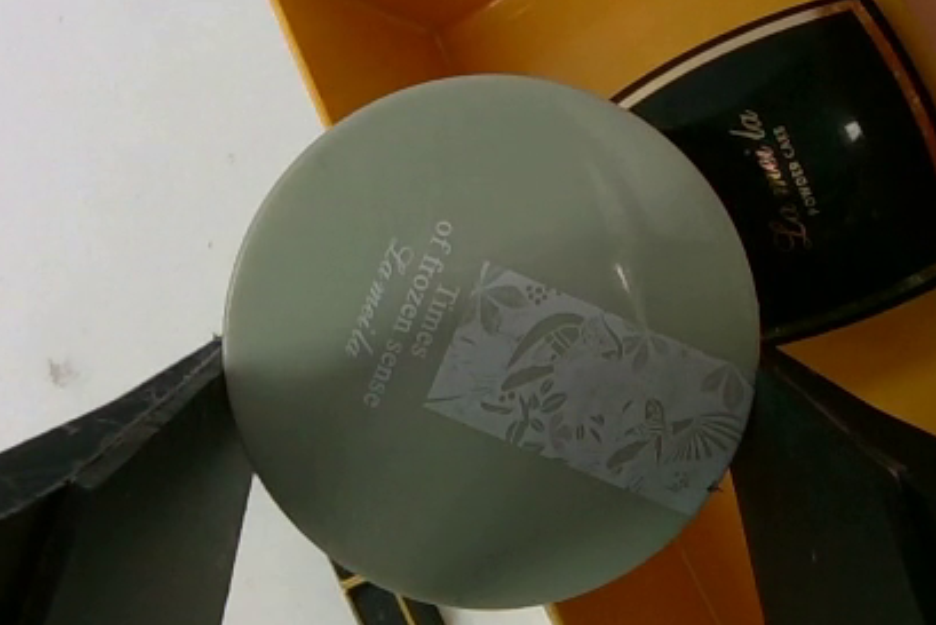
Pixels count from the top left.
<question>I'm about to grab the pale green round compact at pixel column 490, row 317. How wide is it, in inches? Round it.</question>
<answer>3 in</answer>
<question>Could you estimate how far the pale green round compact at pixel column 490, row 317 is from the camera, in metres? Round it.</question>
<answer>0.12 m</answer>
